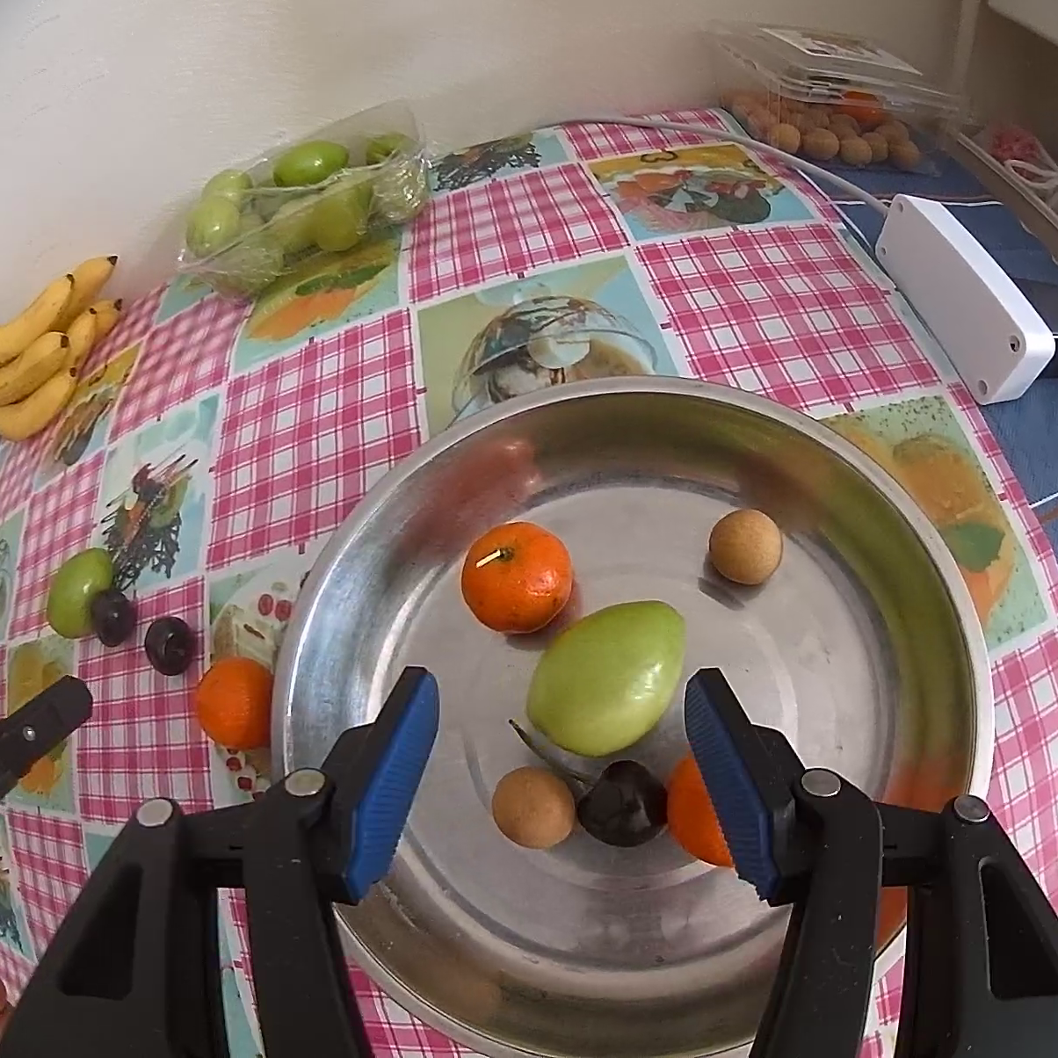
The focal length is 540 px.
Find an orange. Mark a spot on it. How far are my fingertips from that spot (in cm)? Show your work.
Where the fingertips would meet: pixel (560, 684), depth ≈ 12.9 cm
Orange: pixel (514, 580), depth ≈ 16.9 cm
Forward = object depth - fingertip depth = 16.9 - 12.9 = 4.0 cm
Right of the fingertips ≈ -1.4 cm
Down from the fingertips ≈ -2.2 cm
Distance = √(forward² + right² + down²) = √(4.0² + (-1.4)² + (-2.2)²) = 4.8 cm
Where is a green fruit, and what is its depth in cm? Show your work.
Location: (607, 678)
Edges: (549, 737), (676, 611)
Span in the image = √((676 - 549)² + (737 - 611)²) = 179 px
Physical span ≈ 5.4 cm
Distance from the camera = focal length · physical span / span in the image = 540 · 5.4 / 179 = 16.3 cm
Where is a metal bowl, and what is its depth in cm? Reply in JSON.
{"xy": [583, 948], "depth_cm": 14.3}
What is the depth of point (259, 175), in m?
0.286
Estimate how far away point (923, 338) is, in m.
0.216
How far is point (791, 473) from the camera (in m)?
0.179
